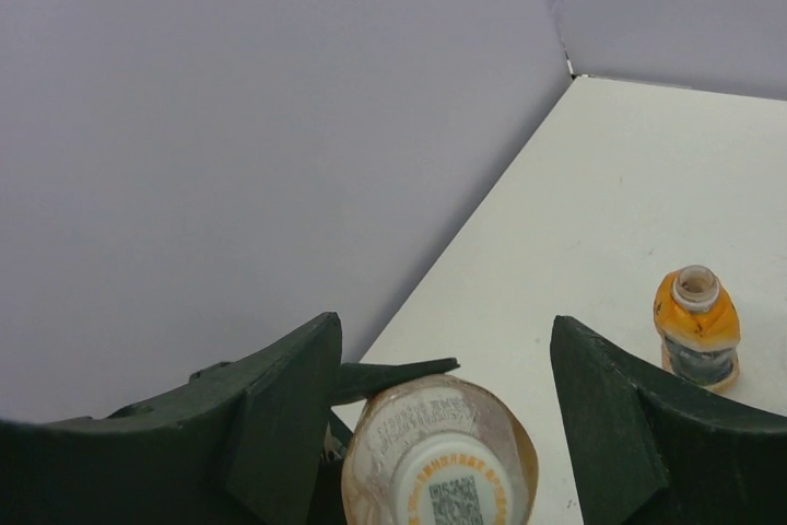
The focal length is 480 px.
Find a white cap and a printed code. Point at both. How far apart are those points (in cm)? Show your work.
White cap: at (449, 476), depth ≈ 11.4 cm
Printed code: at (456, 503), depth ≈ 11.4 cm
Offset in the image plane ≈ 0.7 cm
Depth offset = 11.4 - 11.4 = 0.0 cm
Total distance = sqrt(offset in the image plane^2 + depth offset^2) = sqrt(0.7^2 + 0.0^2) = 0.7 cm
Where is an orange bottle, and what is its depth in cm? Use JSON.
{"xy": [697, 323], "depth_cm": 35.2}
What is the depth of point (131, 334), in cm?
48.7
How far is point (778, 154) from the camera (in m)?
0.598
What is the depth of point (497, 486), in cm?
11.5
